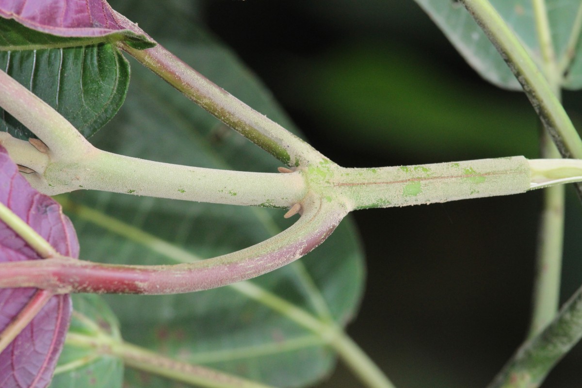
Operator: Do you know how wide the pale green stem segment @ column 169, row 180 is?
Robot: 0.007 m
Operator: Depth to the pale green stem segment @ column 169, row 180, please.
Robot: 0.185 m
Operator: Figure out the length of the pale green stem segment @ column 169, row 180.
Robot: 0.070 m
